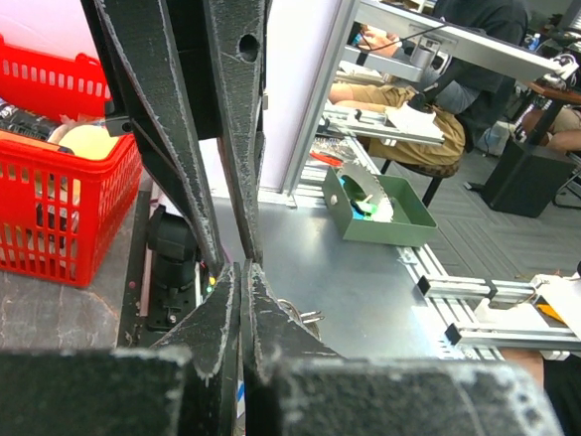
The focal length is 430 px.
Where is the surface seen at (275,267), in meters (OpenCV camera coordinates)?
(-0.029, 0.089, 0.768)

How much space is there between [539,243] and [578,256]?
0.25m

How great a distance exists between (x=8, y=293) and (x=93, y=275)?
0.12 meters

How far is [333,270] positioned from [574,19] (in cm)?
484.8

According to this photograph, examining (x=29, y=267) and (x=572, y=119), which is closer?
(x=29, y=267)

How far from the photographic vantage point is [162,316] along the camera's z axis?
0.60 meters

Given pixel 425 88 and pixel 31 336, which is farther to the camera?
pixel 425 88

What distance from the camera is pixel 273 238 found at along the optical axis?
835mm

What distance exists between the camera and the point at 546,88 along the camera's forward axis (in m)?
2.88

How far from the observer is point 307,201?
0.97 metres

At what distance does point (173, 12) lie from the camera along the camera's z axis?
0.15 m

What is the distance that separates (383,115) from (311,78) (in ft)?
2.46

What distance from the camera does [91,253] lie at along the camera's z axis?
55.9 centimetres

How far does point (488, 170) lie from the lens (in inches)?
145.99

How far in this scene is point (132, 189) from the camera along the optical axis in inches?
27.42

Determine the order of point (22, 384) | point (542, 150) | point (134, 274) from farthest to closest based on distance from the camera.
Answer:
point (542, 150) > point (134, 274) > point (22, 384)

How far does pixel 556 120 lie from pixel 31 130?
3.56m

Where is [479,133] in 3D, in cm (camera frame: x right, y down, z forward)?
(70.0, -31.7, 167.9)

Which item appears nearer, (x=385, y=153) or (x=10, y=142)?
(x=10, y=142)

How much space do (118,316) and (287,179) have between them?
48.6cm

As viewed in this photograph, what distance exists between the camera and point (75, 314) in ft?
1.86

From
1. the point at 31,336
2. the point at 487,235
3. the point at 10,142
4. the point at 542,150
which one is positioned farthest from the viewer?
the point at 542,150

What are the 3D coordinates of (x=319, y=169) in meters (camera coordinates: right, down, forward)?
(0.069, -0.122, 1.087)
